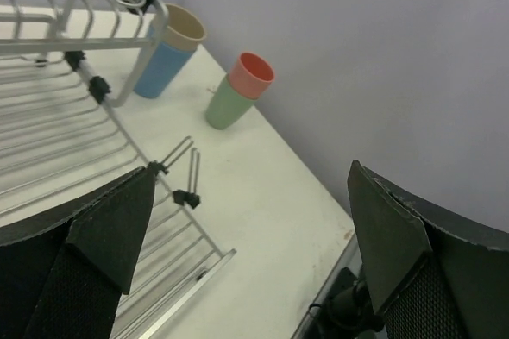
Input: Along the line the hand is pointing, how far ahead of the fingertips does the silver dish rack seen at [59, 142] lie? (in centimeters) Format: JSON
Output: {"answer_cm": 22.0}
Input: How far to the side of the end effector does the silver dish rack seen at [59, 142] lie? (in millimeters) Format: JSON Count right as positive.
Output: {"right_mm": -278}
